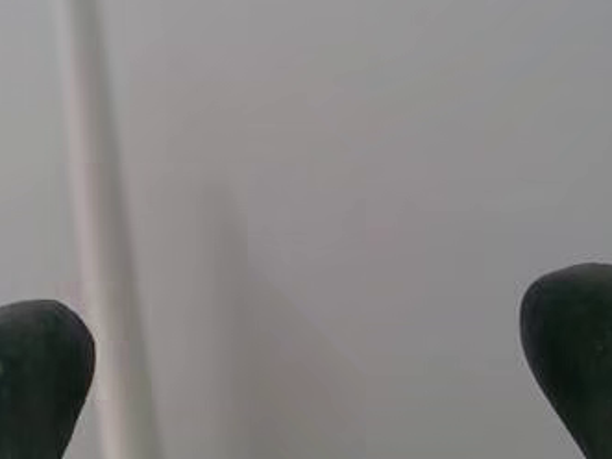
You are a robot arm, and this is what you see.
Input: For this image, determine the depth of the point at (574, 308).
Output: Maybe 9.3 cm.
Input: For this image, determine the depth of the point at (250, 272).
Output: Maybe 53.2 cm.
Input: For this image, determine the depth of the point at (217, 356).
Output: Maybe 52.7 cm.
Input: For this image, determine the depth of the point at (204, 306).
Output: Maybe 52.7 cm.
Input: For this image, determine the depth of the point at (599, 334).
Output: Maybe 8.7 cm.
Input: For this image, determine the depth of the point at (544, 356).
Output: Maybe 10.0 cm.
